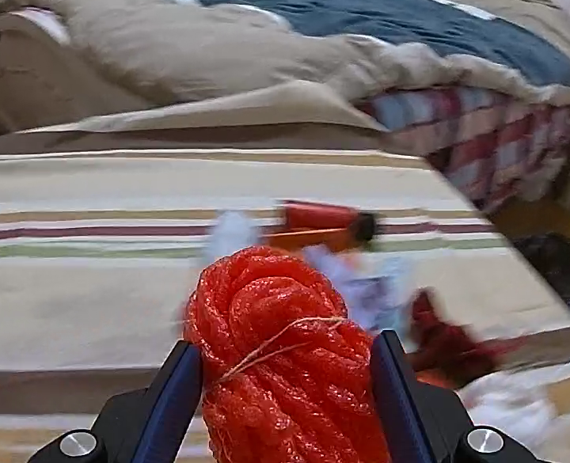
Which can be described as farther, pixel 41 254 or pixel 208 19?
pixel 208 19

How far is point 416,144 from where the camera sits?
73.7 cm

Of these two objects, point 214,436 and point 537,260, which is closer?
point 214,436

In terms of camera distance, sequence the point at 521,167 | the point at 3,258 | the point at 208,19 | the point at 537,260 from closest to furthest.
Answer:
the point at 3,258 → the point at 537,260 → the point at 208,19 → the point at 521,167

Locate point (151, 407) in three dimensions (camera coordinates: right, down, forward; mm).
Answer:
(-25, 33, 85)

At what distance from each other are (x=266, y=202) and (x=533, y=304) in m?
0.208

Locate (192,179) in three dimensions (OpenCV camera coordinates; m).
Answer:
(-0.073, -0.041, 0.380)

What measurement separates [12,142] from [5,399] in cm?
28.3

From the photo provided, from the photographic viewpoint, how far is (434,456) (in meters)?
0.072

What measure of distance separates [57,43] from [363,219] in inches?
28.44

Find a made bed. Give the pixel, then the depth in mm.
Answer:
(317, 54), 567 mm

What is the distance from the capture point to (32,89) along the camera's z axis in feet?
3.623

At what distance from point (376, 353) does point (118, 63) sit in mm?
621

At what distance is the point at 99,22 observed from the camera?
0.691 m

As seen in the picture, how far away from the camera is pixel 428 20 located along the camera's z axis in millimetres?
1185

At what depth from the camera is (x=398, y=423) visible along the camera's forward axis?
88mm

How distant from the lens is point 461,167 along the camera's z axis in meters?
0.924

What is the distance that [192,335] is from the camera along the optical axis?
0.117 meters

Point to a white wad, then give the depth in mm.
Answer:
(508, 407), 192 mm
